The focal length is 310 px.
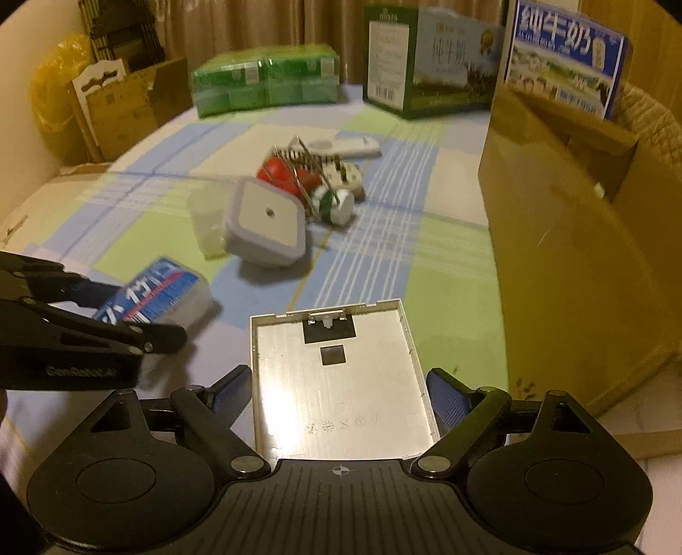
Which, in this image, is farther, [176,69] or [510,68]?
[176,69]

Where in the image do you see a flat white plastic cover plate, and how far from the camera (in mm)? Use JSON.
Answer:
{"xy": [341, 376], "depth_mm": 143}

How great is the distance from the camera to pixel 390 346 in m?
0.152

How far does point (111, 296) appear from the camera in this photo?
7.16 inches

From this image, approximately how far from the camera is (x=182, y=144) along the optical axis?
41.4 cm

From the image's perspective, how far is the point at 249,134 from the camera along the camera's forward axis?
42.4 cm

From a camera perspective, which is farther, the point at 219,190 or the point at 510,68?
the point at 510,68

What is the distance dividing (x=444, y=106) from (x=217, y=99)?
40.7 centimetres

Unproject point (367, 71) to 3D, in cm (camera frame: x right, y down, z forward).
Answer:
(4.8, -40.1, 46.7)

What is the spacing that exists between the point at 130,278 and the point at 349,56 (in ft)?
4.658

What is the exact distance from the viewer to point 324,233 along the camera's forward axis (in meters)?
0.273

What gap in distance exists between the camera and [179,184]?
33.6cm

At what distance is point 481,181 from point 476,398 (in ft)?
1.045

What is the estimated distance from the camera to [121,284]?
0.232 meters

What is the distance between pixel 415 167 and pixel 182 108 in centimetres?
114.9

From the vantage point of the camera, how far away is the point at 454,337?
204 mm

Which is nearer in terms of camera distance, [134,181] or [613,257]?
[613,257]

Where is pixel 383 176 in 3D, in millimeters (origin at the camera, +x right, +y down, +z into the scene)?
(47, -133, 338)

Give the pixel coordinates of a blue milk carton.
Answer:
(563,56)

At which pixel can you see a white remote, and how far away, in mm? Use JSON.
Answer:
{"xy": [345, 148], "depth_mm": 357}
